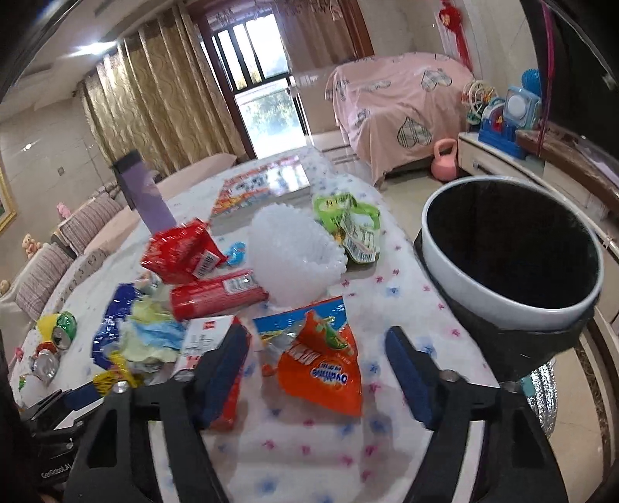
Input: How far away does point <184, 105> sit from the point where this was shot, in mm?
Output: 1575 mm
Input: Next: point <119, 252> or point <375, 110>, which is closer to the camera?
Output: point <119, 252>
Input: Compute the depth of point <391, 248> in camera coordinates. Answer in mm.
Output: 214 mm
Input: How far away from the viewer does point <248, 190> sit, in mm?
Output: 368 mm
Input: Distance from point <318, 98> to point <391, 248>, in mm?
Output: 3454 mm
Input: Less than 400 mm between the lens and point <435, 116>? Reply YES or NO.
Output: NO
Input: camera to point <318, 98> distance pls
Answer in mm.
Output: 2759 mm
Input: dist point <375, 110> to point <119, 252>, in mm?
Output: 1359 mm
